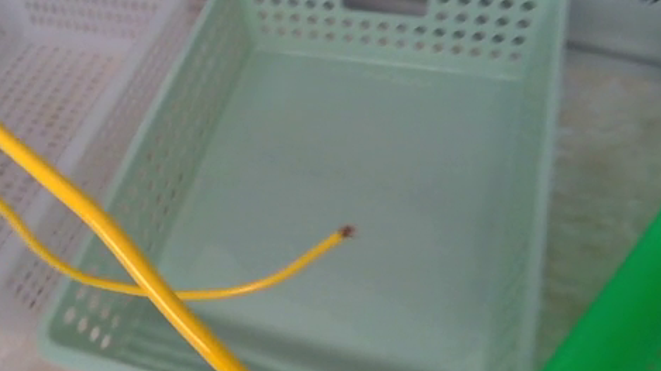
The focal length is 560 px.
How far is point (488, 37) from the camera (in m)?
0.416
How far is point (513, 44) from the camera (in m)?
0.418
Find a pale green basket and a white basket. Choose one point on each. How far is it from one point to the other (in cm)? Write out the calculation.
Pale green basket: pixel (379, 100), depth ≈ 45.1 cm
White basket: pixel (51, 19), depth ≈ 52.9 cm
Difference in the image plane ≈ 31.8 cm
Depth difference = 52.9 - 45.1 = 7.8 cm
Total distance = sqrt(difference in the image plane^2 + depth difference^2) = sqrt(31.8^2 + 7.8^2) = 32.7 cm
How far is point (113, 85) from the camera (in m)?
0.359
